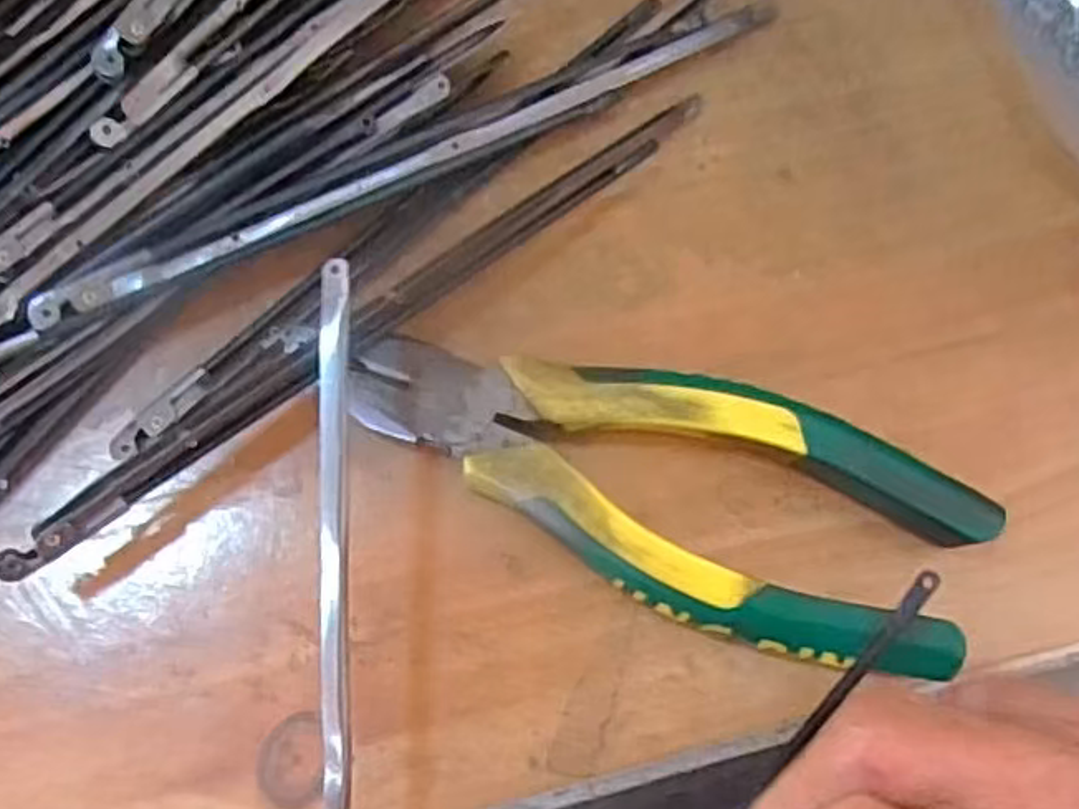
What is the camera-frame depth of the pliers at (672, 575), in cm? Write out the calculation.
Edge pixels: (360, 346), (947, 678)
True span across the view: about 15.0 cm
Apparent span = sqrt((947 - 360)^2 + (678 - 346)^2) = 674 px
Focal length: about 1000 px
Distance from the camera = focal length * true span / apparent span = 1000 * 15.0 / 674 = 22.3 cm
